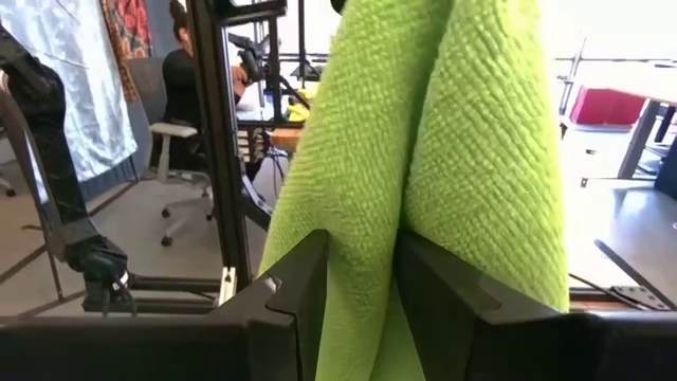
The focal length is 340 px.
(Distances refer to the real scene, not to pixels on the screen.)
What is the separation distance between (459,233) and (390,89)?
0.041 m

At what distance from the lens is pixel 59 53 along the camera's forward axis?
2284 mm

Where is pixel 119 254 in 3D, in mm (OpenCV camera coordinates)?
(-386, 116, 606)

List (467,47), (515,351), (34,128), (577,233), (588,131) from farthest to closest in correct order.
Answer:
(588,131)
(577,233)
(34,128)
(467,47)
(515,351)

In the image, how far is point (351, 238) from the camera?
9.9cm

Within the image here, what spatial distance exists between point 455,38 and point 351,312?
0.080m

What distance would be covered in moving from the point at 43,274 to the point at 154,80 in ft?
4.151

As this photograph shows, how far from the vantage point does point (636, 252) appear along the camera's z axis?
2273 millimetres

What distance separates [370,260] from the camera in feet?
0.326

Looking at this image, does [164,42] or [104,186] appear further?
[164,42]

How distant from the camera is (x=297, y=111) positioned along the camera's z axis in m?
1.789

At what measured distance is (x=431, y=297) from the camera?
0.081 meters

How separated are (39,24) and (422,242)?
2995mm

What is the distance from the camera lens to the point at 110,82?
105.69 inches

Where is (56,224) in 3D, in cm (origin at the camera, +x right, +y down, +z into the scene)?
(-44.4, 5.7, 54.0)

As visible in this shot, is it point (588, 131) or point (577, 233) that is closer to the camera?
point (577, 233)

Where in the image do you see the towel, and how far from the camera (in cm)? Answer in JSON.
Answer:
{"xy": [364, 264], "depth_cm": 10.0}

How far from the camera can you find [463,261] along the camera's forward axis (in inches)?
3.22
